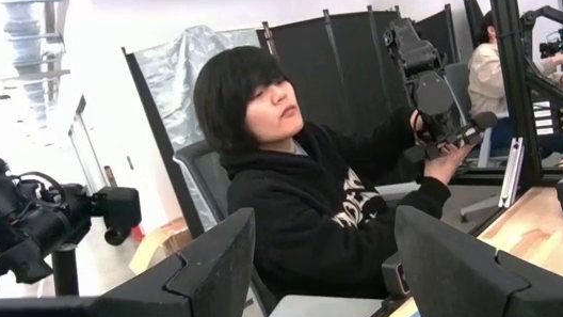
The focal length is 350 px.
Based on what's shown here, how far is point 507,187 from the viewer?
0.668 m

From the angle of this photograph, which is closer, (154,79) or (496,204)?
(496,204)

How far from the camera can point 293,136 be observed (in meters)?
0.709

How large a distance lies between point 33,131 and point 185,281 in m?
4.955

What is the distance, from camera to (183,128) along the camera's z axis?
2370mm

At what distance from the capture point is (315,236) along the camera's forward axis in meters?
0.569

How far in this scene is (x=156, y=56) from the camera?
2353 millimetres

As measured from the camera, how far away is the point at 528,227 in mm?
551

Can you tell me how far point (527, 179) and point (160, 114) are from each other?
2.127m

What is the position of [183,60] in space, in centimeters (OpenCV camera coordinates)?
(-65.2, -65.8, 238.9)

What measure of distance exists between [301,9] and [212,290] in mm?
3542

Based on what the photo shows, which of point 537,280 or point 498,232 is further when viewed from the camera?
point 498,232

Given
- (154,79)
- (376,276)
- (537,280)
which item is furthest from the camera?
(154,79)

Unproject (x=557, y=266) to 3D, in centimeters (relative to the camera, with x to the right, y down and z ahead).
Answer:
(37.0, 14.4, 43.7)

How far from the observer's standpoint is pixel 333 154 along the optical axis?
2.393ft

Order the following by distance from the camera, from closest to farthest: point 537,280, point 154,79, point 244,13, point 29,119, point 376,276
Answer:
point 537,280 → point 376,276 → point 154,79 → point 244,13 → point 29,119

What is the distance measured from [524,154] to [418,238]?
0.785m

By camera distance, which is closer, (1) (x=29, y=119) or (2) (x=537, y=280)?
(2) (x=537, y=280)

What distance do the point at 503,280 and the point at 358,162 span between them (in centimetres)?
72.9

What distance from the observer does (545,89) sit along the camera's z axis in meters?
0.670

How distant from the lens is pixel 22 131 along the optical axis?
4.080 m

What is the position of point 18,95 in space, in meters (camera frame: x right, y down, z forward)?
(-2.982, -0.712, 4.097)

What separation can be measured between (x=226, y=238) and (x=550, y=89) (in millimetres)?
815
